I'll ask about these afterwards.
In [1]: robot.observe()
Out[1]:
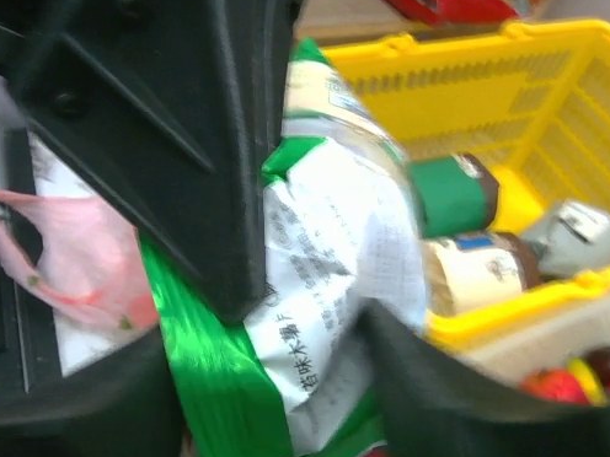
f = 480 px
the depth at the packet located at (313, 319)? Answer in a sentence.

It's 0.115 m away.

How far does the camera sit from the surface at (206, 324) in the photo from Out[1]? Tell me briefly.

0.115 m from the camera.

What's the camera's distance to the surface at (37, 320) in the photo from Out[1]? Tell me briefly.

Roughly 0.539 m from the viewpoint.

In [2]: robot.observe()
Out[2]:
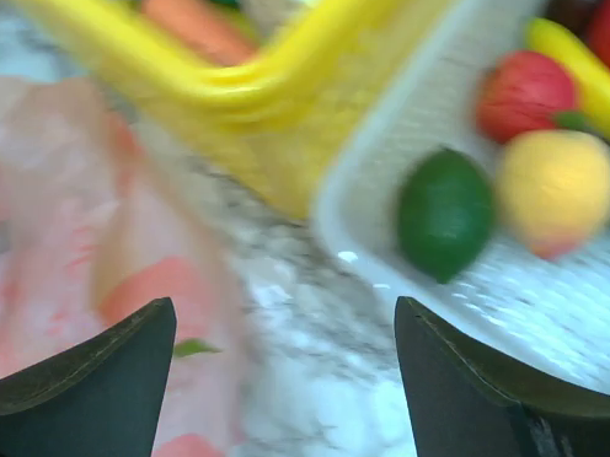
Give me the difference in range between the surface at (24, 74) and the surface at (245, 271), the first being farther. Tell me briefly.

Approximately 0.069 m.

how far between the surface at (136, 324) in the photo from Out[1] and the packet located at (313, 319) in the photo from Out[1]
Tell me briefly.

Close to 0.453 m.

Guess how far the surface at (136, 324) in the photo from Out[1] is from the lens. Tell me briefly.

0.520 m from the camera.

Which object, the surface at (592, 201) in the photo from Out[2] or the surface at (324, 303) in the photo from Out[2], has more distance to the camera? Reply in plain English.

Looks like the surface at (324, 303) in the photo from Out[2].

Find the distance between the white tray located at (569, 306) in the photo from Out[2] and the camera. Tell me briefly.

Maybe 0.339 m.

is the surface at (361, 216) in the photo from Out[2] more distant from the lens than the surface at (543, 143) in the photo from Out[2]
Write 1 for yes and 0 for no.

1

